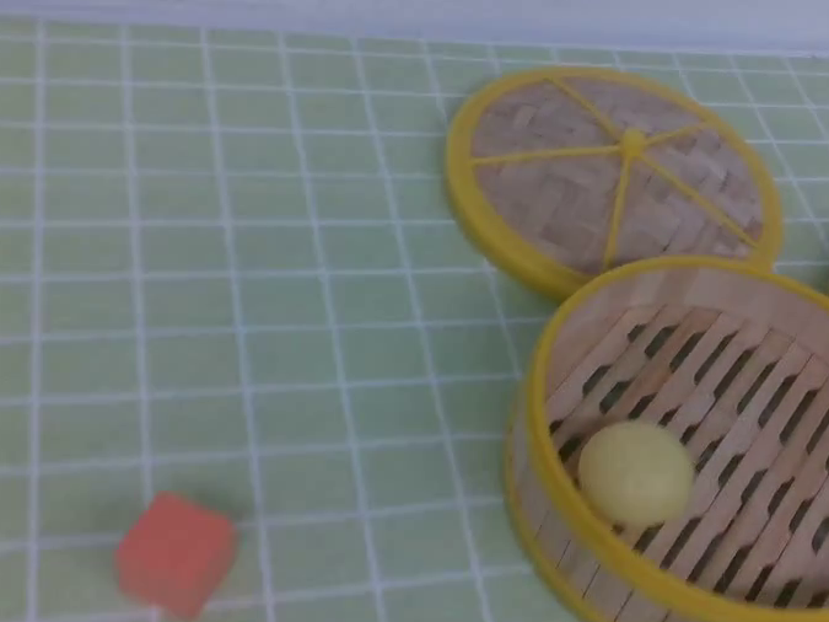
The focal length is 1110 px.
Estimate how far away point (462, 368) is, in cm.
61.4
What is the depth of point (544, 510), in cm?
51.6
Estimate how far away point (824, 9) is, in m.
0.88
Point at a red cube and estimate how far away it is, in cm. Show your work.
Pixel: (178, 543)
Edges: (153, 604), (196, 505)
Apparent span = √((196 − 153)² + (604 − 505)²) = 108 px
Real span ≈ 4.4 cm
Depth = focal length × real span ÷ apparent span = 1110 × 4.4 ÷ 108 = 45.2 cm
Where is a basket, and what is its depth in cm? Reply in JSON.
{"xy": [741, 593], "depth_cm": 53.1}
